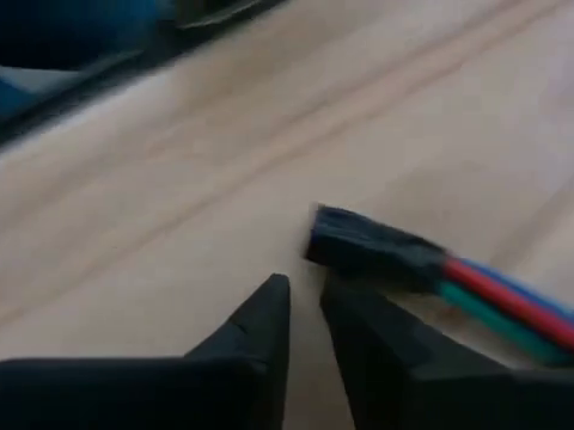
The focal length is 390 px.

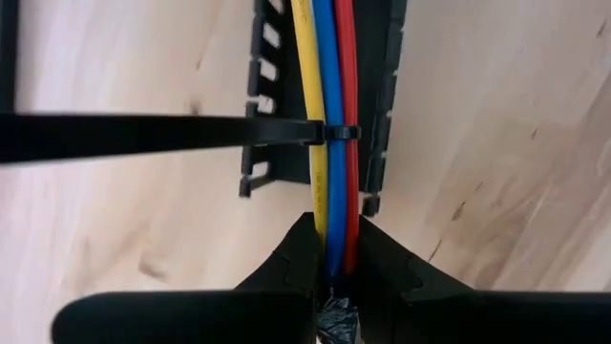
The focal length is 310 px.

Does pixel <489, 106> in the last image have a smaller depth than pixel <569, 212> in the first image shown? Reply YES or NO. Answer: NO
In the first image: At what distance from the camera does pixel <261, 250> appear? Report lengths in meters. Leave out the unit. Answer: 0.116
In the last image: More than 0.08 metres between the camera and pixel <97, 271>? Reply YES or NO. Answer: YES
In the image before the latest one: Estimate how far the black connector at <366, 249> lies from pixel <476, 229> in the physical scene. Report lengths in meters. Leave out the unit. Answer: 0.039
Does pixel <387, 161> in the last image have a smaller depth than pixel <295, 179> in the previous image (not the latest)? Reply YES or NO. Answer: NO
